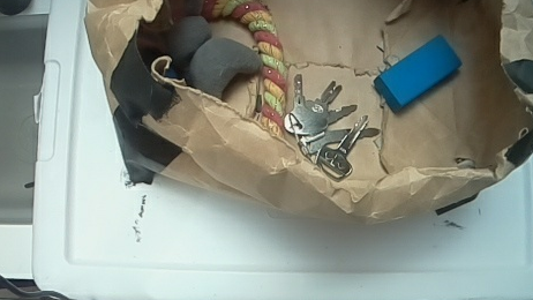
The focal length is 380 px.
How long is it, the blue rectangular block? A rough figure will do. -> Approximately 63 millimetres.
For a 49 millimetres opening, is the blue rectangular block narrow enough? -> Yep.
